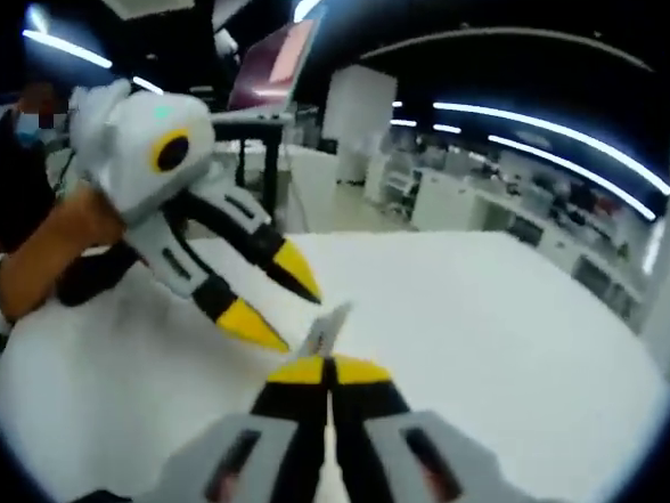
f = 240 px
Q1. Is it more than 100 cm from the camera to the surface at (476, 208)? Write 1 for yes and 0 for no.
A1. 1

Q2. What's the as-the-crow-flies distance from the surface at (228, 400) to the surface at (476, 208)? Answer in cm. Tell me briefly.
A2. Roughly 244.9 cm.

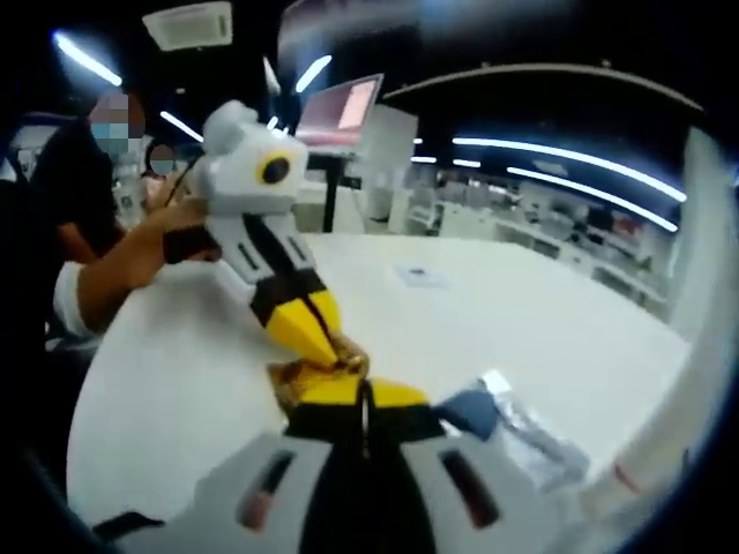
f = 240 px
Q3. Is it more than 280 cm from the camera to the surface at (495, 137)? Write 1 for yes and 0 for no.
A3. 1

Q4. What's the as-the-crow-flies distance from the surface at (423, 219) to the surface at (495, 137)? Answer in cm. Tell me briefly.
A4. Roughly 257.5 cm.

